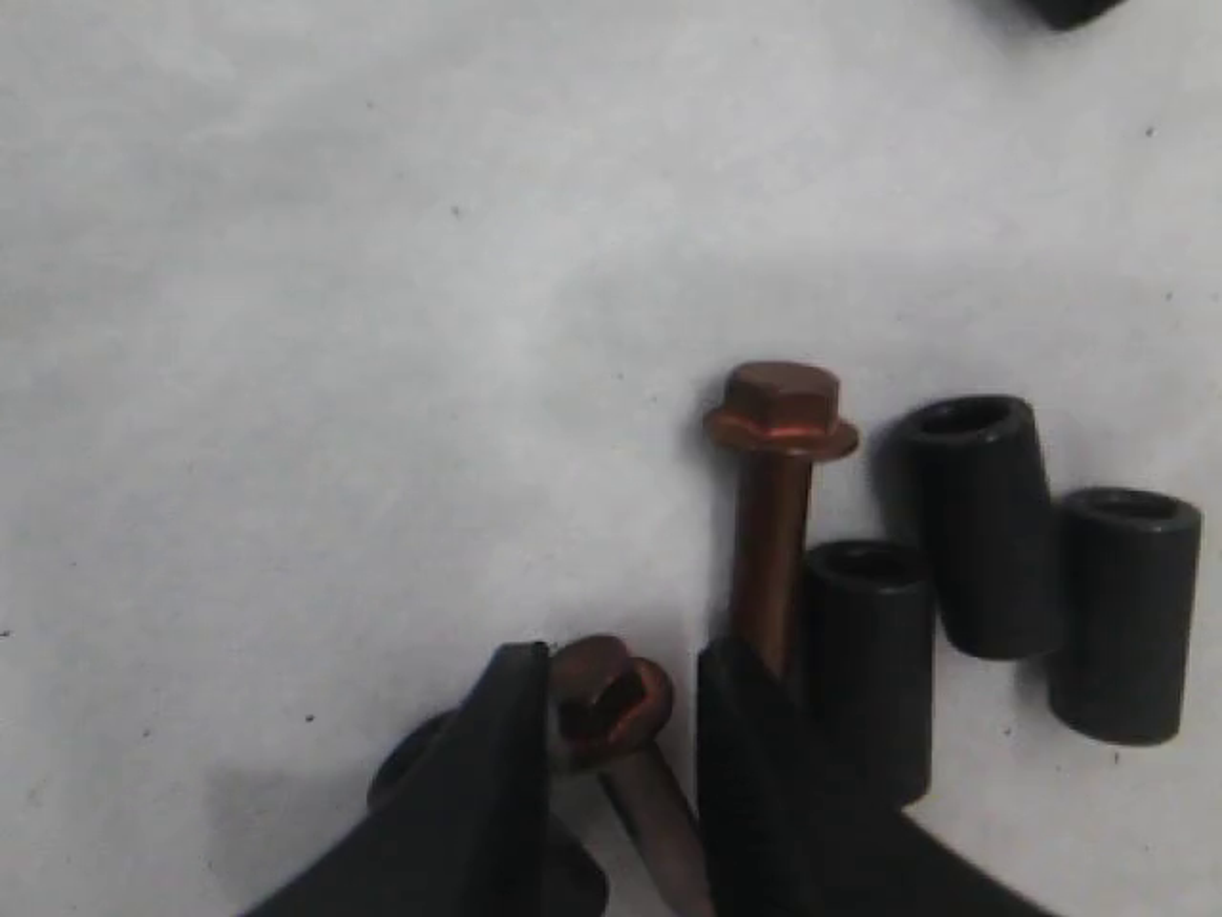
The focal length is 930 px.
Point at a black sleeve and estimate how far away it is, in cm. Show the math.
Position in the image: (871, 661)
Edge pixels: (804, 673), (932, 673)
Apparent span = 932 - 804 = 128 px
Actual span: about 1.7 cm
Distance from the camera = focal length * actual span / apparent span = 930 * 1.7 / 128 = 12.4 cm
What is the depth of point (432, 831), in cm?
7.4
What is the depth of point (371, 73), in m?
0.113
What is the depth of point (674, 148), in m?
0.121
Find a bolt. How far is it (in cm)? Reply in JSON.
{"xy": [611, 692], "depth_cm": 12.1}
